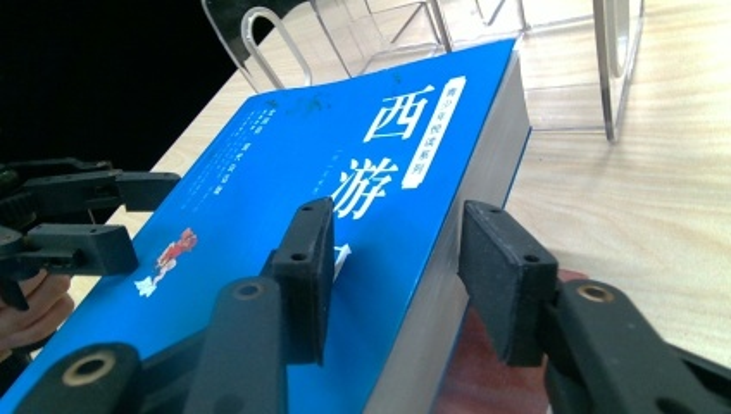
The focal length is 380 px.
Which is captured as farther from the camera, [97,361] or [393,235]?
[393,235]

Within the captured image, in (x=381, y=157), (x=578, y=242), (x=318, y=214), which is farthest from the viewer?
(x=578, y=242)

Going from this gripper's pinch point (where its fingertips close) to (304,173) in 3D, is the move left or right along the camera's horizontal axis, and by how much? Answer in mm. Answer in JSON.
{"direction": "left", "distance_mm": 32}

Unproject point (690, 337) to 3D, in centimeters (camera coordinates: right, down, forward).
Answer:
(12.6, 5.1, 14.5)

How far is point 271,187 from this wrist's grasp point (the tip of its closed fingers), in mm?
66

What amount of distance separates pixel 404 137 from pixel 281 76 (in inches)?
16.07

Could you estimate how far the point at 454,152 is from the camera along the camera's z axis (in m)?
0.10

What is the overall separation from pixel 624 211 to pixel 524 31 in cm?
18.3

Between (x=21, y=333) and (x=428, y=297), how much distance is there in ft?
0.84

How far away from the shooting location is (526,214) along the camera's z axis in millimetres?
207

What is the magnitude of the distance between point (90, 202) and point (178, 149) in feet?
1.04

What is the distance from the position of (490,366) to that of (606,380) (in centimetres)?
12.0

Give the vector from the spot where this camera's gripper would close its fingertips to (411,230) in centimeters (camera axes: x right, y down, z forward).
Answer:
(0.2, -0.1, -2.3)

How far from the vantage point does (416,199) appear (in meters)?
0.10

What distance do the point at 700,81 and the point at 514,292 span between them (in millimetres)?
224

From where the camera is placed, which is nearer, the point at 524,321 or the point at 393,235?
the point at 524,321

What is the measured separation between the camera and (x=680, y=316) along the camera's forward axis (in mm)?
150

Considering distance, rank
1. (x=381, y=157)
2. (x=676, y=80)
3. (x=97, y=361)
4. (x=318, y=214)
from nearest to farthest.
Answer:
(x=97, y=361) → (x=318, y=214) → (x=381, y=157) → (x=676, y=80)

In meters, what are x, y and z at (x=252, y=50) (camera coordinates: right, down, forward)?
(-0.087, -0.120, 0.288)

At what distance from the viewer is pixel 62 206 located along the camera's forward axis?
21.4 centimetres

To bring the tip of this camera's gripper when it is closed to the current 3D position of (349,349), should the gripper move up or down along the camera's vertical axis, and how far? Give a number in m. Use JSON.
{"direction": "down", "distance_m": 0.023}

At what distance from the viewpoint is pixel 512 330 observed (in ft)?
0.23

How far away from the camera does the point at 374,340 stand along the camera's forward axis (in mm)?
76

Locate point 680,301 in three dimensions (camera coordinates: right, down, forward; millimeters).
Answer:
(129, 39, 152)

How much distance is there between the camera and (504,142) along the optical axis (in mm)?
116

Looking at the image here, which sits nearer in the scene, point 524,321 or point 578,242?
point 524,321

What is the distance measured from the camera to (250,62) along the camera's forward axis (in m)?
0.29
